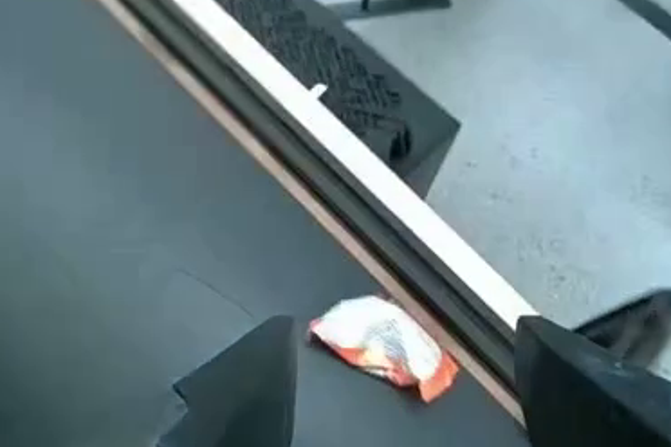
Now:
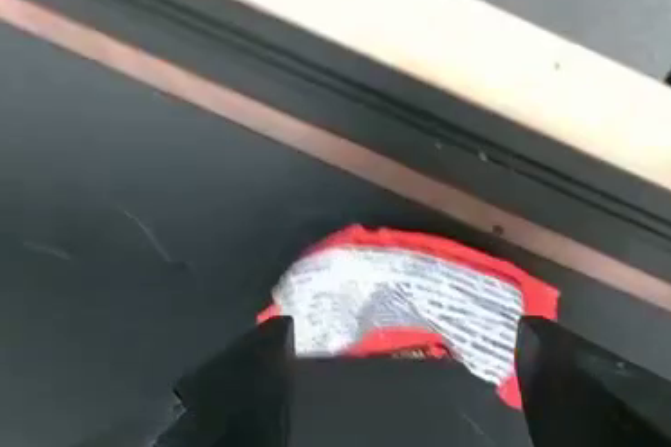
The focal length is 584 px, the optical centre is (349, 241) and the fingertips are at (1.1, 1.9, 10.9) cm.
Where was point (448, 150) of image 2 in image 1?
[421, 276]
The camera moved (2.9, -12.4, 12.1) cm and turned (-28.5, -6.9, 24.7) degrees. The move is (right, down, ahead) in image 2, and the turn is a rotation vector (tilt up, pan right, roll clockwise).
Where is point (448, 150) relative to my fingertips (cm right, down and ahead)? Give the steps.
Match in image 1: (421, 276)
Lens distortion: small
Without the rotation = (421, 276) rotated by (28.5, 6.9, -24.7) degrees = (446, -83)
Parallax in y = -83 − 150 = -233 px
Pixels from centre = -83 − 241 = -324 px
Depth = (focal length × move down − pixels from centre × move ahead) ÷ parallax = (584 × (-12.4) − (-324) × 12.1) ÷ (-233) = (-7241.6 − (-3920.4)) ÷ (-233) = -3321.2 ÷ (-233) = 14.3 cm
Right of the camera = (x − centre x) × depth ÷ focal length = (448 − 349) × 14.3 ÷ 584 = 2.4 cm
Down from the camera = (y − centre y) × depth ÷ focal length = (150 − 241) × 14.3 ÷ 584 = -2.2 cm
From the fingertips = (right, down, depth) − fingertips = (2.4, -2.2, 14.3) − (1.1, 1.9, 10.9) = (1.3, -4.1, 3.4) cm
Between the fingers? no
